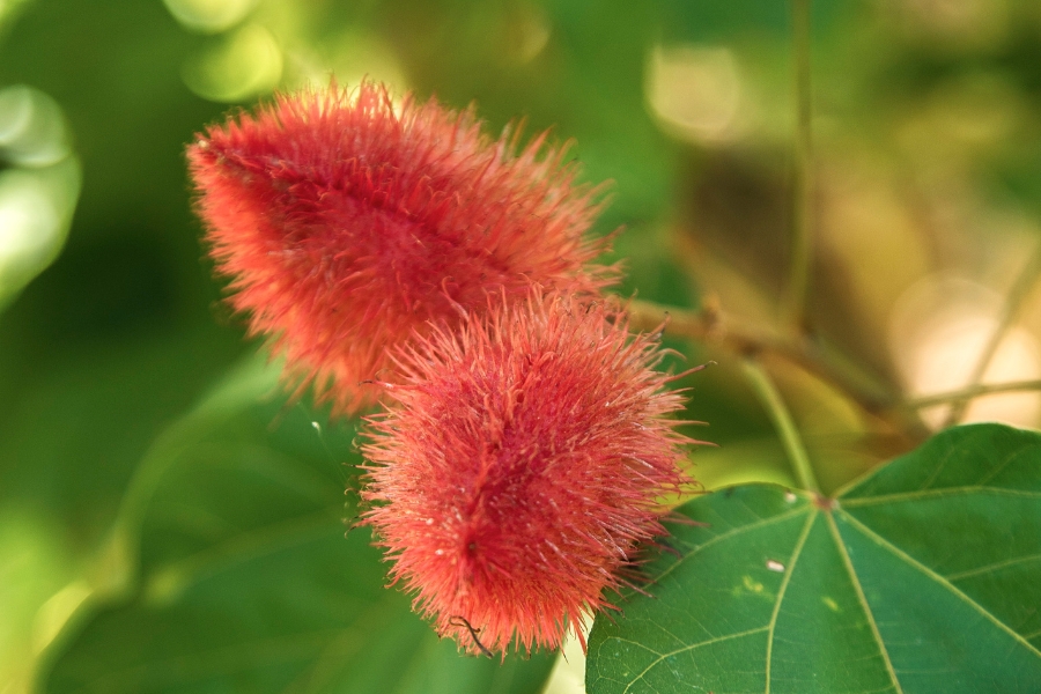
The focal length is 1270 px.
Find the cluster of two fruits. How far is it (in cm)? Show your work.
Location: (452, 347)
Opposite edges: (295, 97), (605, 602)
Span in pixels = √((605 - 295)² + (602 - 97)²) = 593 px
True span ≈ 6.1 cm
Distance from the camera = focal length × true span / span in pixels = 1270 × 6.1 / 593 = 13.1 cm
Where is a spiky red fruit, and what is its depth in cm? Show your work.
Location: (378, 224)
Opposite edges: (205, 221), (604, 242)
Span in pixels = √((604 - 205)² + (242 - 221)²) = 400 px
True span ≈ 4.2 cm
Distance from the camera = focal length × true span / span in pixels = 1270 × 4.2 / 400 = 13.3 cm
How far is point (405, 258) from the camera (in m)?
0.132
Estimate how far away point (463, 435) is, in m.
0.123
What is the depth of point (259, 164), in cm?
13.1
